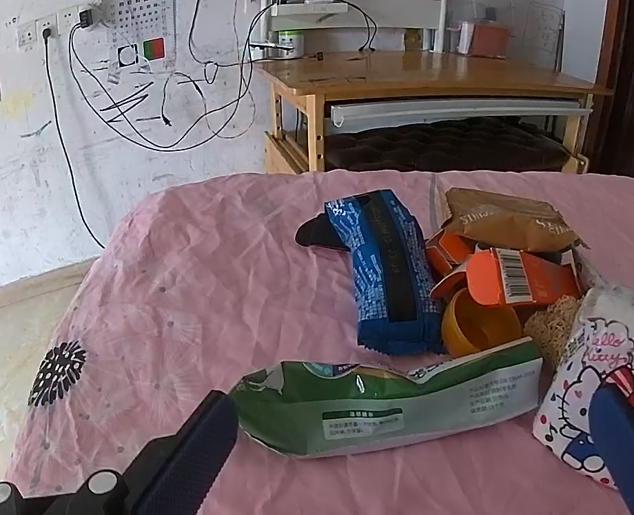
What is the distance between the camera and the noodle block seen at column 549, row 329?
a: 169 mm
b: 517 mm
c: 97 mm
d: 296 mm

a: 169 mm

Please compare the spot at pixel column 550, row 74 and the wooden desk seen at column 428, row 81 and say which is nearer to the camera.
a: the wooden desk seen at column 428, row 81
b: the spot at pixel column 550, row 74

a: the wooden desk seen at column 428, row 81

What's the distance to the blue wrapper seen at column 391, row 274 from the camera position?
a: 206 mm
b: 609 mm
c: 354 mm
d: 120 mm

a: 206 mm

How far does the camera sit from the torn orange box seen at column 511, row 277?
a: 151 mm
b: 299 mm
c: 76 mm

a: 151 mm

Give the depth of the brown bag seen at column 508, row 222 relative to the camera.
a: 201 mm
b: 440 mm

a: 201 mm

